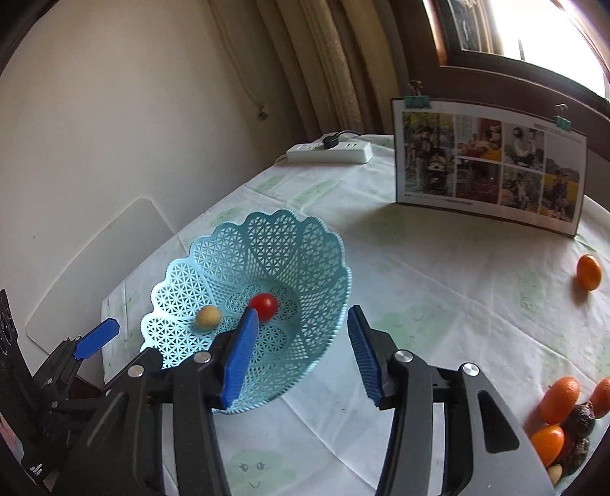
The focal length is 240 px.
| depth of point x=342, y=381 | 6.5 in |
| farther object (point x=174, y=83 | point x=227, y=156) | Point x=227, y=156 |
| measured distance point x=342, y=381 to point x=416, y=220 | 8.2 in |
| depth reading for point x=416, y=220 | 10.6 in |
